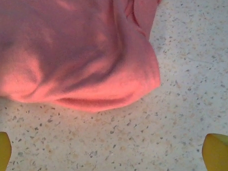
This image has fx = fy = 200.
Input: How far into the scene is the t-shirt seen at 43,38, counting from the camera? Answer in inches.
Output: 6.7 in.
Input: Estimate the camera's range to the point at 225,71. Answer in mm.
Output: 210 mm.
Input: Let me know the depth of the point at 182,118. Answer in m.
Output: 0.176 m.
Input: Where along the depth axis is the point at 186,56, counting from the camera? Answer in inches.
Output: 8.6 in.
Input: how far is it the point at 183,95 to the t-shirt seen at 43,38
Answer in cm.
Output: 14.1 cm.
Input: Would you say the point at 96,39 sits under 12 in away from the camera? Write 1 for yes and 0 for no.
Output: 1
